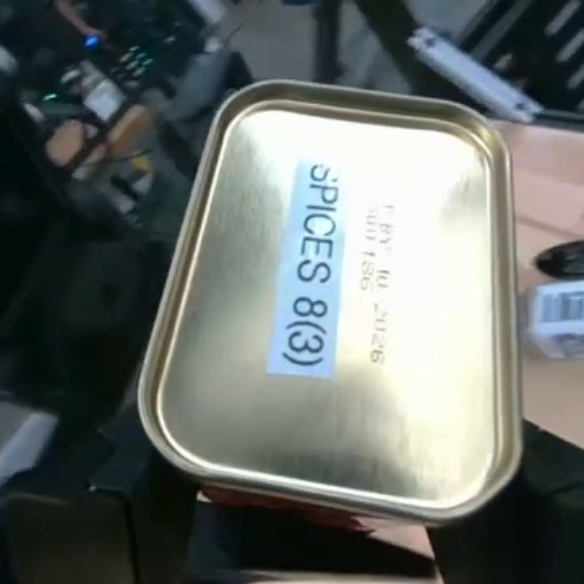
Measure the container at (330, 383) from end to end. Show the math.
True size ≈ 4.7 cm
Edge pixels: (170, 276), (514, 323)
Size in pixels = √((514 - 170)² + (323 - 276)²) = 347 px
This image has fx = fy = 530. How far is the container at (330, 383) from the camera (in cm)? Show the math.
Depth = focal length × true size / size in pixels = 530 × 4.7 / 347 = 7.2 cm
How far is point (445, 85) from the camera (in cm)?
59.5
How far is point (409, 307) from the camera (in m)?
0.072
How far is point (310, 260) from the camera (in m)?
0.074
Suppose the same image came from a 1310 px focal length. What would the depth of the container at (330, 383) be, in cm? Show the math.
Depth = focal length × true size / size in pixels = 1310 × 4.7 / 347 = 17.7 cm
